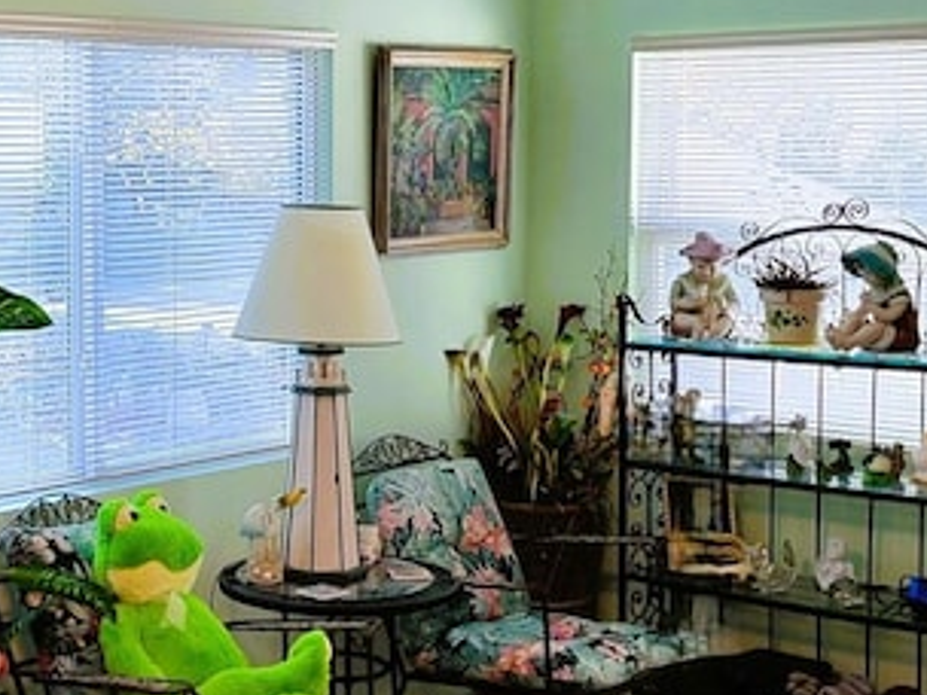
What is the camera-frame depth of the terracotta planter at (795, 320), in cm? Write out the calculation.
Opposite edges: (758, 292), (825, 292)
True size across the line of sight ~ 17.9 cm
Size in pixels = 825 - 758 = 67 px
Focal length ~ 1870 px
Distance = focal length * true size / size in pixels = 1870 * 17.9 / 67 = 499.6 cm
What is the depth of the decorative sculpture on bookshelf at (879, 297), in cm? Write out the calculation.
Opposite edges: (874, 242), (874, 353)
True size across the line of sight ~ 29.0 cm
Size in pixels = 353 - 242 = 111 px
Distance = focal length * true size / size in pixels = 1870 * 29.0 / 111 = 488.6 cm
